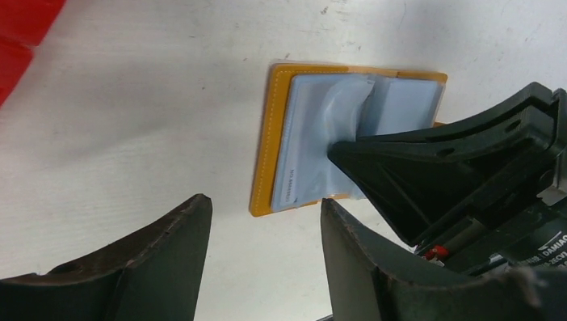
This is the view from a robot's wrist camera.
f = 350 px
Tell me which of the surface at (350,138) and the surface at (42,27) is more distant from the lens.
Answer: the surface at (350,138)
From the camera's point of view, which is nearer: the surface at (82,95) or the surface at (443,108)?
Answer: the surface at (82,95)
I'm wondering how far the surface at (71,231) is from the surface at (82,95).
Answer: 7.5 cm
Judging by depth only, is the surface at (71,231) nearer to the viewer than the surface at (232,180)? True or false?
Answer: true
